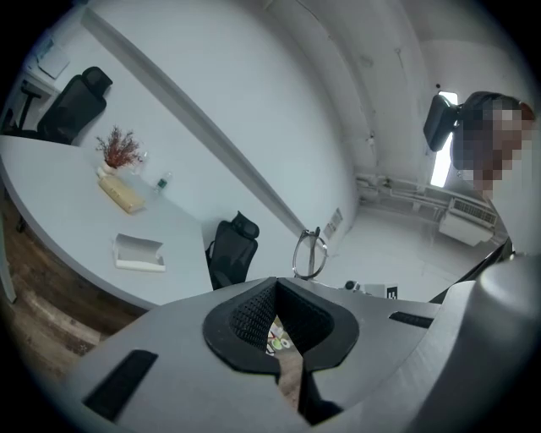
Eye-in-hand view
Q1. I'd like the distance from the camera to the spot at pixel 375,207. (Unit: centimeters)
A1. 247.5 cm.

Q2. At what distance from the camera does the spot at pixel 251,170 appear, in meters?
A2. 1.238 m.

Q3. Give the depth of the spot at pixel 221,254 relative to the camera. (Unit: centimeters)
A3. 95.3 cm.

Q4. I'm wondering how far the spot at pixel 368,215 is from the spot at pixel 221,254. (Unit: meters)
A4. 3.061 m.

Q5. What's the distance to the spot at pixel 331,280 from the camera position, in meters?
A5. 2.219 m.

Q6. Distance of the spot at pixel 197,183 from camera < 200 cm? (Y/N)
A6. Y.

